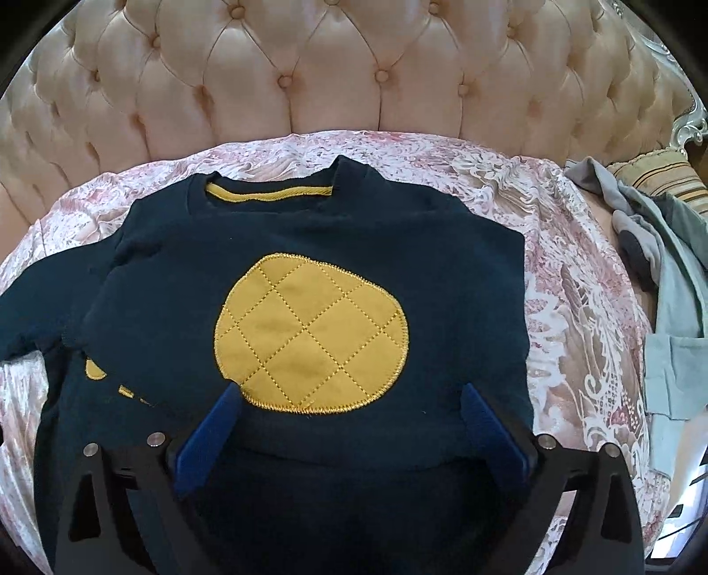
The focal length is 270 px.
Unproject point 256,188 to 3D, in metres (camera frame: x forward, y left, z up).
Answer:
(0.191, 0.074, 0.092)

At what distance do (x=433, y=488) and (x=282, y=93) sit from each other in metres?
0.433

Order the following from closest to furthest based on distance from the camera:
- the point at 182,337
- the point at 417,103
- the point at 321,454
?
the point at 321,454 < the point at 182,337 < the point at 417,103

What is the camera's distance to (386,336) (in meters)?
0.115

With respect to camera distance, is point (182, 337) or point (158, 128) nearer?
point (182, 337)

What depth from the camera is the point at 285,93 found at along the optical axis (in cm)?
28.3

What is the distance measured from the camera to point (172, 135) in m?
0.296

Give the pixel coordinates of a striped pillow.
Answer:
(664, 176)

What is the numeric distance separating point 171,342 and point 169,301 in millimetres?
26

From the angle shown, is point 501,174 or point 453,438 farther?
point 501,174

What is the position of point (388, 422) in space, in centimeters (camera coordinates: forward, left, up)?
(9.8, -1.5, -4.5)

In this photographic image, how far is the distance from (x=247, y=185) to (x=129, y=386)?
0.556 feet

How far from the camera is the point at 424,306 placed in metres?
0.121

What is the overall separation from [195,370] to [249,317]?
1.45 inches

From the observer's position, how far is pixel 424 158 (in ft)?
0.827

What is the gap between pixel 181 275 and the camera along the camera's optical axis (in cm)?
13.5

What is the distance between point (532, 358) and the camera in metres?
0.129

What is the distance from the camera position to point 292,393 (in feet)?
0.339
